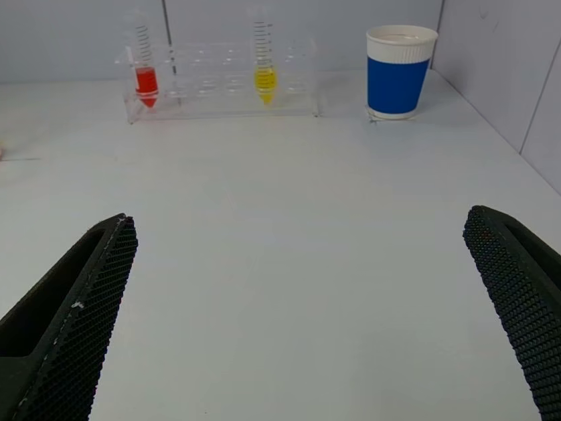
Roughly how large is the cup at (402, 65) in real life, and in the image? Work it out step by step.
True span ≈ 11.0 cm
Edges: (402, 25), (402, 118)
Span in the image = 118 − 25 = 93 px
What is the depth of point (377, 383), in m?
0.242
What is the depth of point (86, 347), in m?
0.090
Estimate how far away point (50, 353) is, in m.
0.078
